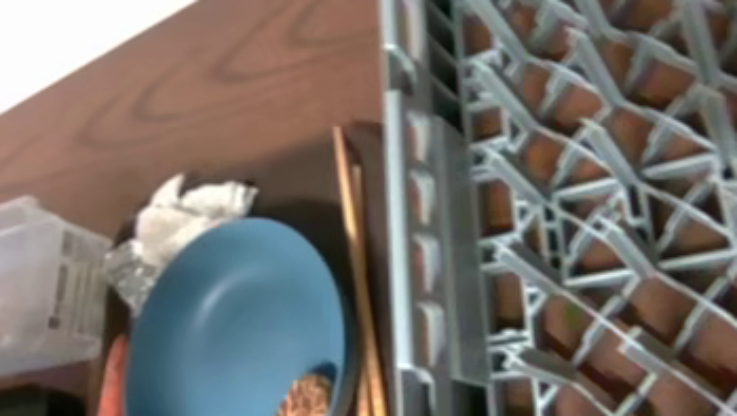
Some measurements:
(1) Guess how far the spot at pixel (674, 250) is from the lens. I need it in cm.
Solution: 36.7 cm
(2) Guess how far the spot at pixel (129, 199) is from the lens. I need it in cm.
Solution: 66.7 cm
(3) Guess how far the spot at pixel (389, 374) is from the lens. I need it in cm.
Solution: 44.7 cm
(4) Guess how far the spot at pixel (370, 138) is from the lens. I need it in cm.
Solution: 51.7 cm
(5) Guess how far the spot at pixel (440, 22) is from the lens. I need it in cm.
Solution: 46.9 cm
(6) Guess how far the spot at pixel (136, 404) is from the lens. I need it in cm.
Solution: 50.7 cm
